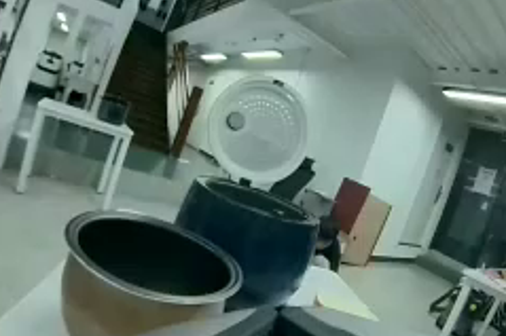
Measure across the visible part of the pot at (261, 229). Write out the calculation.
Actual span: about 25.5 cm
Edges: (176, 218), (301, 273)
Apparent span = sqrt((301 - 176)^2 + (273 - 218)^2) = 137 px
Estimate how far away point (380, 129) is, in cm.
373.5
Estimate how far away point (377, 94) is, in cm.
387.2
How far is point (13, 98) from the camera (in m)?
2.373
